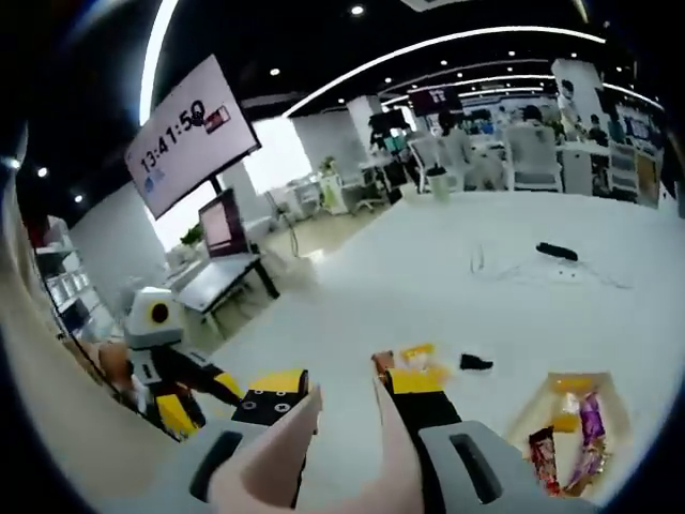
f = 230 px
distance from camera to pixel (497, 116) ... 3.723 meters
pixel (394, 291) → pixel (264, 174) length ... 4.867 meters
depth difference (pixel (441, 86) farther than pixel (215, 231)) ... 1.088 meters
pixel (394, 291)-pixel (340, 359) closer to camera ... pixel (340, 359)
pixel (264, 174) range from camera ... 4.470 meters
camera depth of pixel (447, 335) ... 0.338 meters
